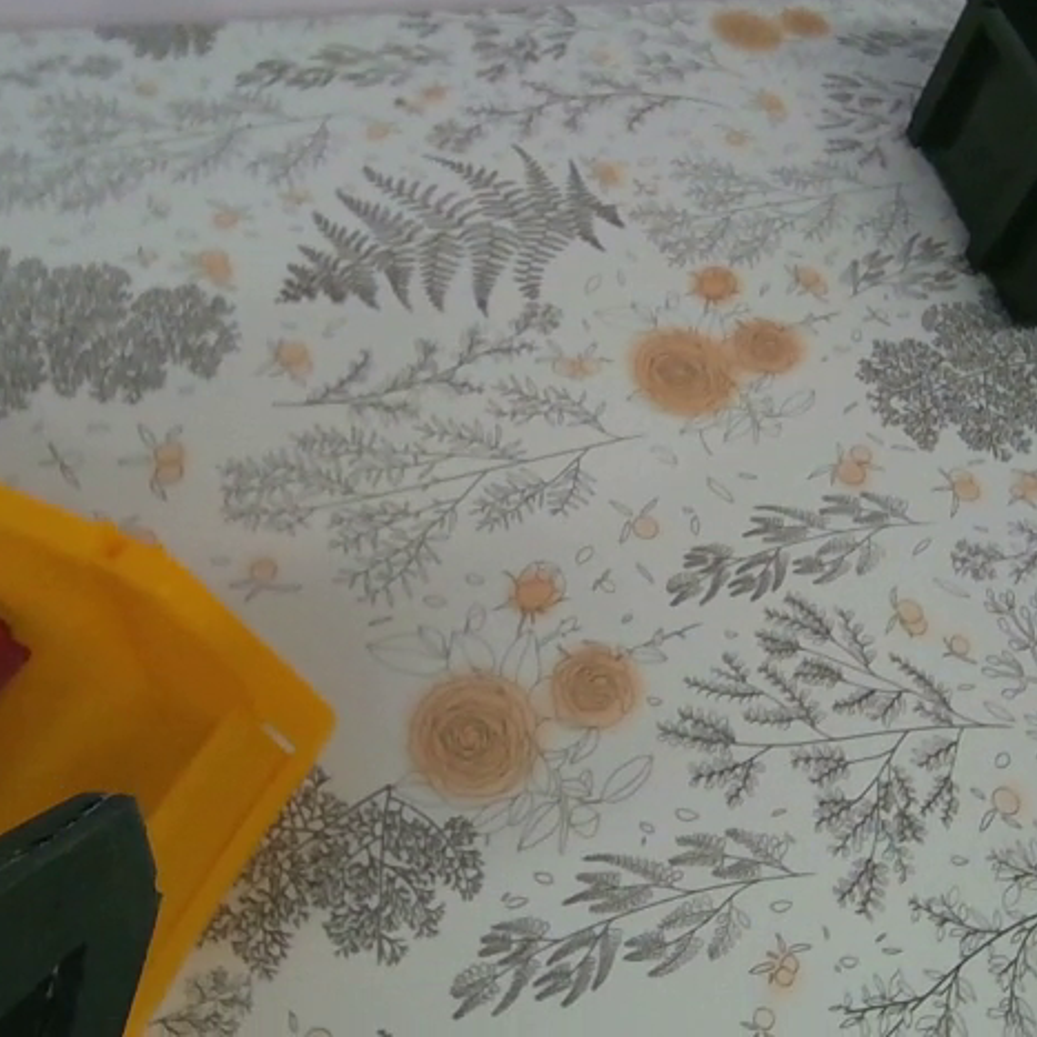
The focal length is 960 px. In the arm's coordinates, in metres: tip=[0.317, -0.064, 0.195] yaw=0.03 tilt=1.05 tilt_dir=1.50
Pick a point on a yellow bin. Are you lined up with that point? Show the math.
Yellow bin: pixel (158, 709)
Spot straight below the gripper: below the image
Gap right in the image ≈ -0.101 m
Gap up in the image ≈ 0.085 m
Image right, in the arm's axes = (cos(yaw), sin(yaw)) = (cos(0.03), sin(0.03)) = (1.000, 0.030)
Image up, in the arm's axes = (-sin(yaw), cos(yaw)) = (-0.030, 1.000)
Move = gap right × image right + gap up × image up = -0.101 × (1.000, 0.030) + 0.085 × (-0.030, 1.000) = (-0.104, 0.082) m
Goal = tip + move = (0.317, -0.064) + (-0.104, 0.082) = (0.213, 0.018) m
Distance to move = √((-0.104)² + 0.082²) = 0.132 m
Lined up (within 0.02 m)? 0.132 ≥ 0.02, so no
